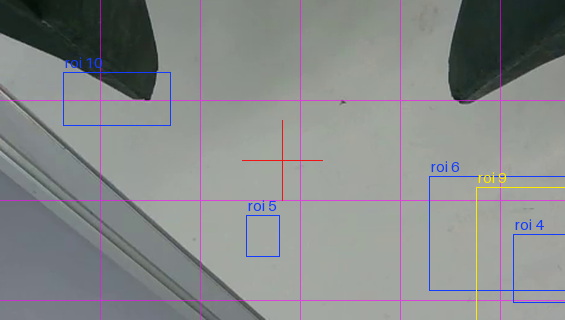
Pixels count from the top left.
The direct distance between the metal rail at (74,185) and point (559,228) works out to 29 cm.
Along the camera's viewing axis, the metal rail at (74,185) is 30 cm out.
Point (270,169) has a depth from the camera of 29 cm.
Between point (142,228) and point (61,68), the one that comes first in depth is point (61,68).
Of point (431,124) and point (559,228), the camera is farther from point (559,228).
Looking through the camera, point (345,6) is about 23 cm away.
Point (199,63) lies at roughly 25 cm from the camera.
